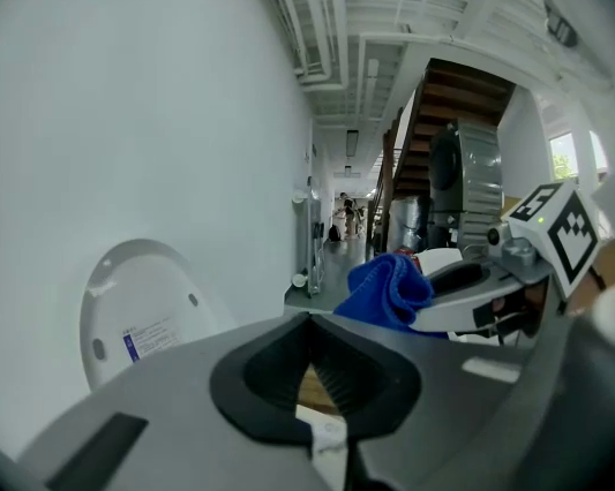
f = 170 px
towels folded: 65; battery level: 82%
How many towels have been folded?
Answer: 65 towels
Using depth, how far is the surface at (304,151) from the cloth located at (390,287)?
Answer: roughly 2.1 meters
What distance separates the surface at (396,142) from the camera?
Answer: roughly 2.7 meters
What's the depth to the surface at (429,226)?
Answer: roughly 1.8 meters
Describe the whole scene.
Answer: A wide-angle view looks down a long white corridor with exposed pipes on the ceiling and a dark wooden staircase on the right. In front, a gripper holds a blue cloth, next to a white cube with black square markers. A white oval object with a label stands against the wall on the left.
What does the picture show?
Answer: A gripper holding a blue cloth in a long white indoor space with a wooden staircase.
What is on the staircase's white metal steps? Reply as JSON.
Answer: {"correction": "The steps are not white metal; they look like dark brown wood, and nothing can be seen resting on them."}
